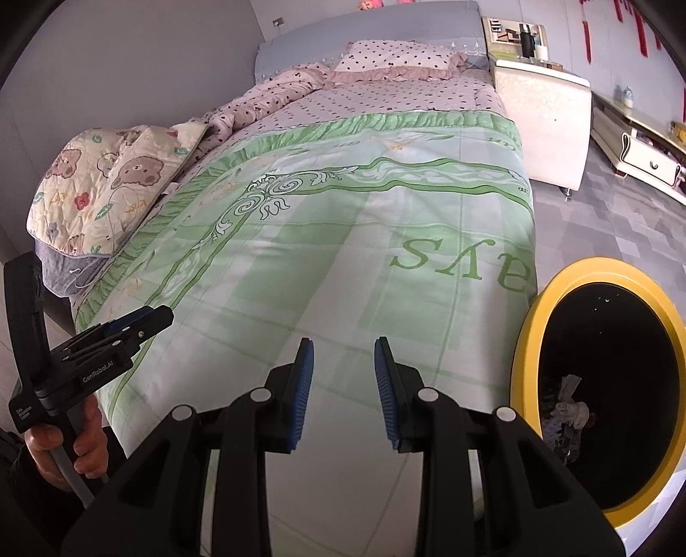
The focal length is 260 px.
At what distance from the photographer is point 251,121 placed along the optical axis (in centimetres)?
116.0

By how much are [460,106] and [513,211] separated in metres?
0.573

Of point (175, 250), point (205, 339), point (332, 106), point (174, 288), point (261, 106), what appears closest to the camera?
point (205, 339)

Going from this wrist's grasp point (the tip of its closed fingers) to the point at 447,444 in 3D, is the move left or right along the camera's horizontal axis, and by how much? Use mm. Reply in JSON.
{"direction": "right", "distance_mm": 24}

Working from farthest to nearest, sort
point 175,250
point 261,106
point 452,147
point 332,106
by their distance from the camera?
1. point 261,106
2. point 332,106
3. point 175,250
4. point 452,147

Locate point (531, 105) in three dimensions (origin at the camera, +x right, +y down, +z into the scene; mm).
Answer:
(778, -716, 701)

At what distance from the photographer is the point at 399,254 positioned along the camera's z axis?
29.3 centimetres

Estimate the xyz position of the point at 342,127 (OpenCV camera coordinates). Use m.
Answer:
(-0.005, -0.448, 0.695)

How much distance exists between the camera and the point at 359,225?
0.350 m

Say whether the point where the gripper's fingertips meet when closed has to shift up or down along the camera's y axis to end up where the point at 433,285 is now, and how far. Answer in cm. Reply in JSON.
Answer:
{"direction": "up", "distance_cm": 2.9}

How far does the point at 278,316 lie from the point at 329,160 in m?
0.394

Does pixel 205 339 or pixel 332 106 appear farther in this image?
pixel 332 106

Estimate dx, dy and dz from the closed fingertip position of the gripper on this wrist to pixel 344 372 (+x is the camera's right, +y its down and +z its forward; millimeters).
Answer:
(0, 47, 92)

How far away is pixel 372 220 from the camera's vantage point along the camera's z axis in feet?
1.145

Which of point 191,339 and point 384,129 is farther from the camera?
point 384,129

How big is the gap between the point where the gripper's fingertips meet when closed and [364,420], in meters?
0.099

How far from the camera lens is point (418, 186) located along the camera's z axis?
370mm

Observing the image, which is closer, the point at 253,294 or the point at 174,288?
the point at 253,294

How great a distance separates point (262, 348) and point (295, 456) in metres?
0.119

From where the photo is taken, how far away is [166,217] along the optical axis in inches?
24.62

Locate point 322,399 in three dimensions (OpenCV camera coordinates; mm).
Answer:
(-19, 105, 211)

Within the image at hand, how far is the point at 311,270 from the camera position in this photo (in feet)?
1.053

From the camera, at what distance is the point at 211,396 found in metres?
0.238

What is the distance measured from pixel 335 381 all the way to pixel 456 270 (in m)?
0.161

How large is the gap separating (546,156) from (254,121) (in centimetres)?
147.7

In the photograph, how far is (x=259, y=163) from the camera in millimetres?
676

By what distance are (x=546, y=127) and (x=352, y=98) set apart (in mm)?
903
